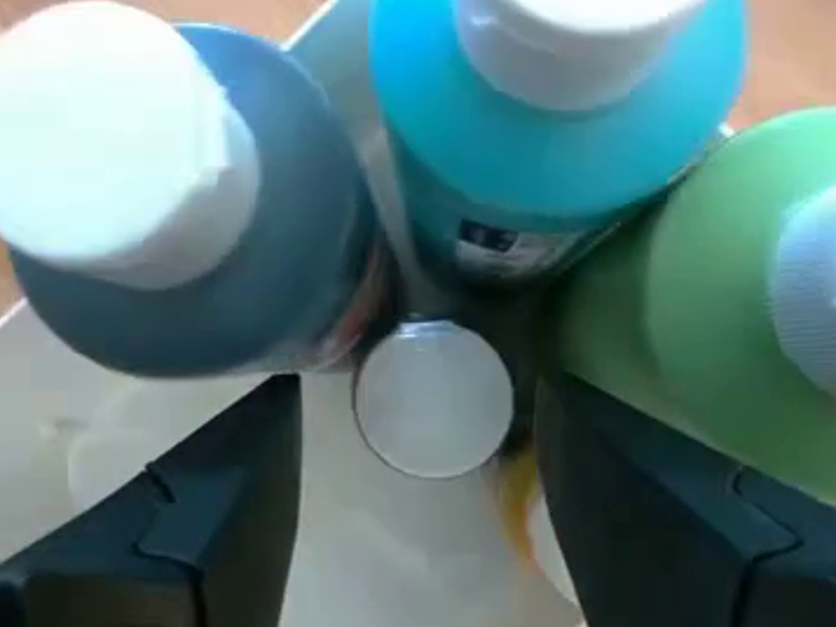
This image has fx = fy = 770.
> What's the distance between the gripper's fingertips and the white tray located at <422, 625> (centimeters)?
14.0 centimeters
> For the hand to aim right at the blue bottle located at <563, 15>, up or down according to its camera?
up
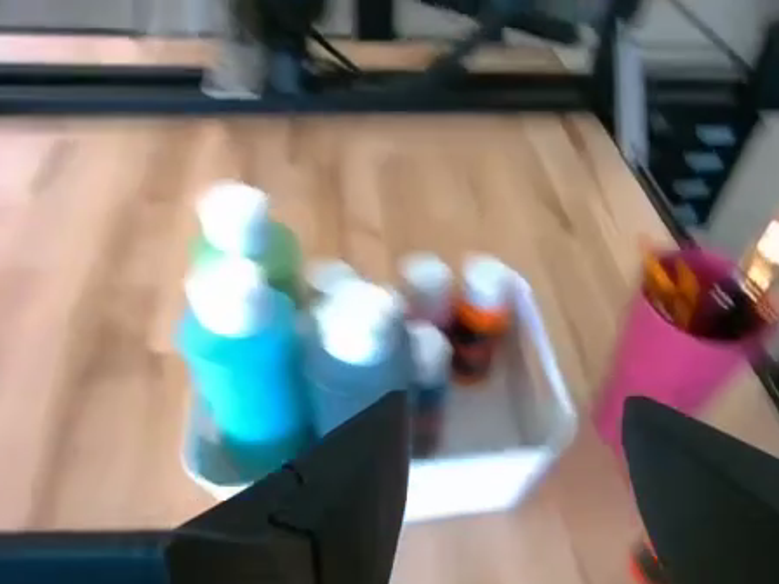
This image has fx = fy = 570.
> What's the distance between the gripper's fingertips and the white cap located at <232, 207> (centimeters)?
19.8 centimeters
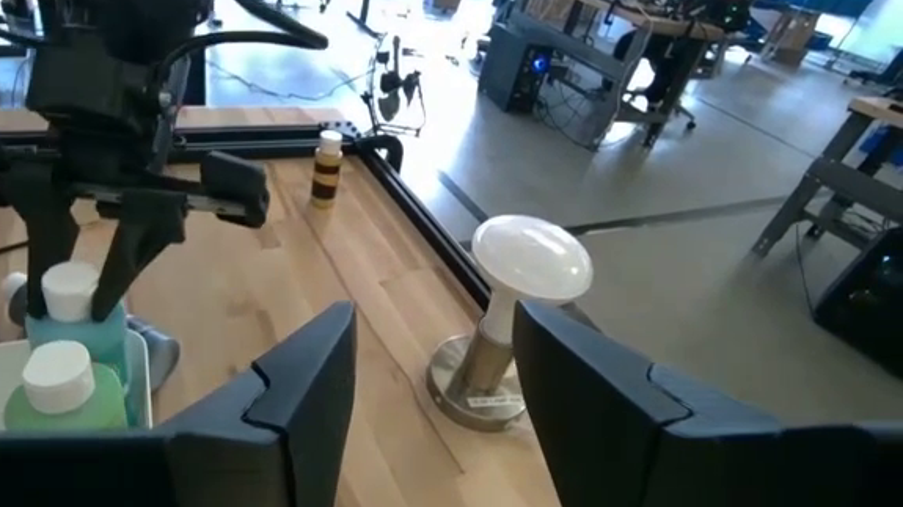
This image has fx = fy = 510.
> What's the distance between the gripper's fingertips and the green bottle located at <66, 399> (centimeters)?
21.1 centimeters
